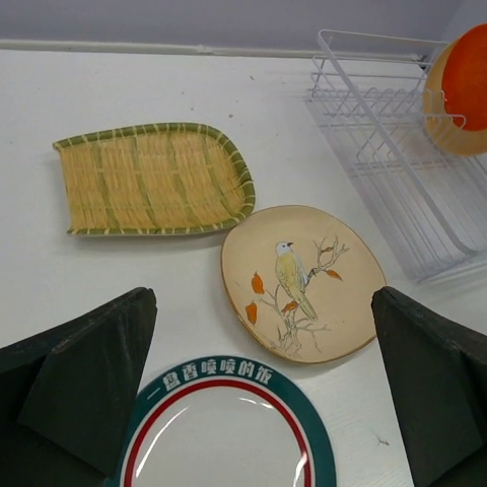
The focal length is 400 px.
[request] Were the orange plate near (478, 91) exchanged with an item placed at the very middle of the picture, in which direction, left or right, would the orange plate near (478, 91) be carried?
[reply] left
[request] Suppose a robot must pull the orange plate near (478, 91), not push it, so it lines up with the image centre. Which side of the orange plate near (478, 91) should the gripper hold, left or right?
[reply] left
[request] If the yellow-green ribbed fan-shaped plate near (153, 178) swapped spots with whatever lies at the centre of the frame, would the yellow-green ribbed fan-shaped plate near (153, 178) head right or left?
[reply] right
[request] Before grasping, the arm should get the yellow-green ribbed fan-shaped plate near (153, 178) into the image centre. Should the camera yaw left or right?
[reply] left
